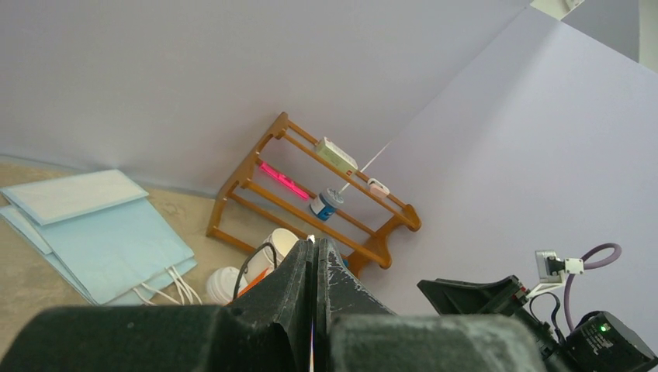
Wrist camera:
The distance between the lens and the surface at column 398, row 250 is 102.5 cm.
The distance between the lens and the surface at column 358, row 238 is 106.4 cm.
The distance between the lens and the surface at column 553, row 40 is 85.2 cm.
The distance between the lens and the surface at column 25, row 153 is 62.0 cm.
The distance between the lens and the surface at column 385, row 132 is 107.3 cm.
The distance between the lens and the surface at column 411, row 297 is 96.9 cm.
